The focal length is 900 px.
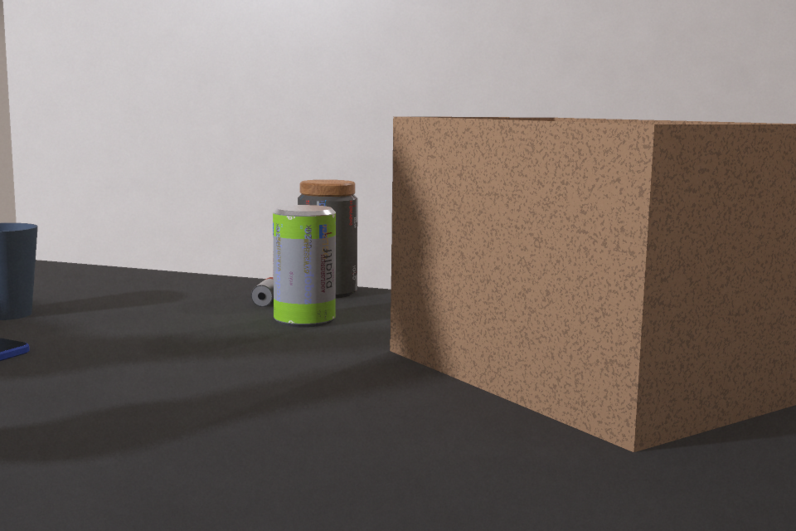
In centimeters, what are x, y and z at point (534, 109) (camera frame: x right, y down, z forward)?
(19.8, -22.6, 130.4)

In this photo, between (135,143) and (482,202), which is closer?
(482,202)

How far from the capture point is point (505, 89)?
51.69 inches

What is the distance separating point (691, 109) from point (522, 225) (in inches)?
25.85

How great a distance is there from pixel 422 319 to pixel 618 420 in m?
0.234

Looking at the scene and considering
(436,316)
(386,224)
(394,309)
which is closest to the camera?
(436,316)

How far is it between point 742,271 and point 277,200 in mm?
933

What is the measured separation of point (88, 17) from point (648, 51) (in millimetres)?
922

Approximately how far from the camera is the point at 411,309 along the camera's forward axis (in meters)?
0.820

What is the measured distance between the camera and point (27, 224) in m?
0.990

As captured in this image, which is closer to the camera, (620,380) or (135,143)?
(620,380)

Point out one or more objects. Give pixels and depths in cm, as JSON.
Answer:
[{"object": "battery", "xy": [264, 293], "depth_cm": 102.9}]

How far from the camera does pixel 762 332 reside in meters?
0.674

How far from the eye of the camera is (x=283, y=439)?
2.053 ft

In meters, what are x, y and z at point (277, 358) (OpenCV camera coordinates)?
(-0.110, 0.085, 0.824)

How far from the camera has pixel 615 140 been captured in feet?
1.971

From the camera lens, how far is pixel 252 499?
0.530 meters

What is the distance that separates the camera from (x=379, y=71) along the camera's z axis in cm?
137.1
